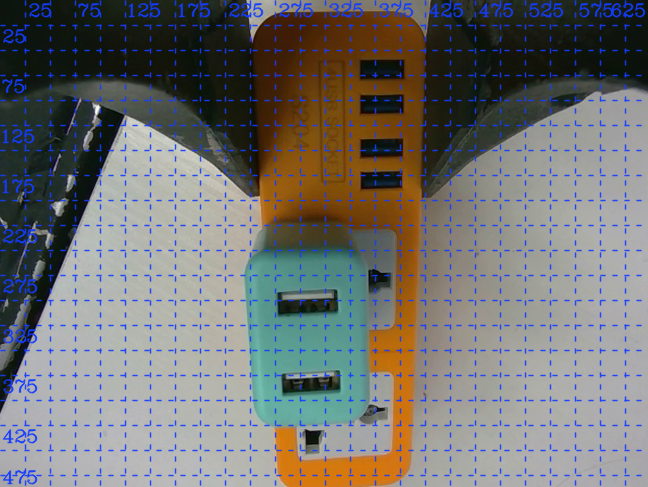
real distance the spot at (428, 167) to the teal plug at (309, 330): 5.6 centimeters
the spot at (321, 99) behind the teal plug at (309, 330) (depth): 3.2 centimeters
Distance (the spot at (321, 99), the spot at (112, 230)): 12.0 centimeters
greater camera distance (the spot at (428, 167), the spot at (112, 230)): The spot at (112, 230)
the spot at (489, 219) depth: 17.4 centimeters
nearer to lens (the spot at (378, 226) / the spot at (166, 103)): The spot at (166, 103)
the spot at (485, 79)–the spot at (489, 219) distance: 11.0 centimeters
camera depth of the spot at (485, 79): 7.3 centimeters
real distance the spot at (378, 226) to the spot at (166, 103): 7.5 centimeters
